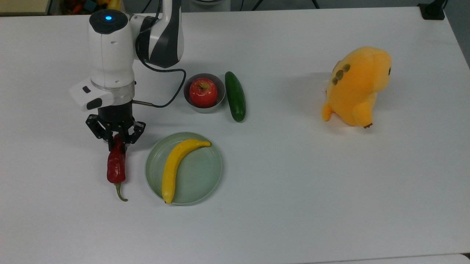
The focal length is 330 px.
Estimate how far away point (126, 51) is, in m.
0.632
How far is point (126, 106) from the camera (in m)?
0.731
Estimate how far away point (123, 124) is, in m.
0.777
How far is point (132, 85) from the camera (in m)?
0.700
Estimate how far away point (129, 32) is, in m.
0.624
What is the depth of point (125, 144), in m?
0.828
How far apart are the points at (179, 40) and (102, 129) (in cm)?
30.5
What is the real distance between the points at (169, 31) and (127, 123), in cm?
24.0
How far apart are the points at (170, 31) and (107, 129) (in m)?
0.284
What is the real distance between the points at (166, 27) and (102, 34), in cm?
14.2
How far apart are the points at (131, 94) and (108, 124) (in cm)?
11.1
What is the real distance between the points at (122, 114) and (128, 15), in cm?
21.3
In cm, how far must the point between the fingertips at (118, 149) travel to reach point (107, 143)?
3.4
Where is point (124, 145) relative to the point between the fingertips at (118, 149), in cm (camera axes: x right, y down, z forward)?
2.4, -1.1, -2.1
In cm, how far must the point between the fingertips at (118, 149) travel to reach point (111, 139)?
3.9
